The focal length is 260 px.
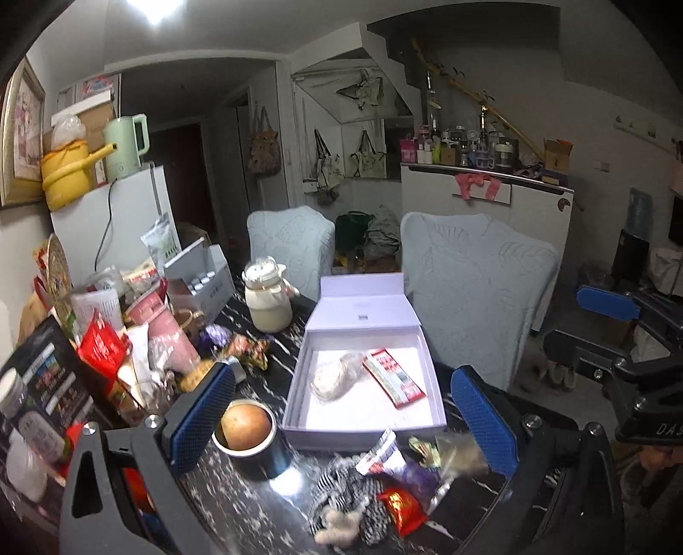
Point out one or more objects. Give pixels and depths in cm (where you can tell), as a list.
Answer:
- dark marbled table (239,504)
- open white box (363,431): 29.8 cm
- red-and-white packet (395,378): 42.6 cm

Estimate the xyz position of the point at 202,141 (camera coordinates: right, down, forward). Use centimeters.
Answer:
(-196.3, -209.8, 292.3)

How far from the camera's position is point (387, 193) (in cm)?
217.8

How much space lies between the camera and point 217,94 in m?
2.061

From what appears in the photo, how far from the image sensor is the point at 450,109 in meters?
1.506

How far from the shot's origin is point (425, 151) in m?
1.516

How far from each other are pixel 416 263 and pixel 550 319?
5.279 feet

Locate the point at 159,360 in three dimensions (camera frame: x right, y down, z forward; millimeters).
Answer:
(-297, 117, 344)

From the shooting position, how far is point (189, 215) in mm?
3202

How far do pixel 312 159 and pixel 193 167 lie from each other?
2214 mm

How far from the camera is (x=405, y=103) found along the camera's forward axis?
1.492 m

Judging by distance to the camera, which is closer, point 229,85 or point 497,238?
point 497,238

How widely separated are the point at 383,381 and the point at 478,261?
1.327ft

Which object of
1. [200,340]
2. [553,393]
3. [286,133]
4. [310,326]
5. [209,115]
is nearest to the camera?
[310,326]

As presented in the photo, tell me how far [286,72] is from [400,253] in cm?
176.8

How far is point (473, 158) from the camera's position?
140.4 cm

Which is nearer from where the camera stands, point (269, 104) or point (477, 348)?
point (477, 348)

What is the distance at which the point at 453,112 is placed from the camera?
1.502 meters
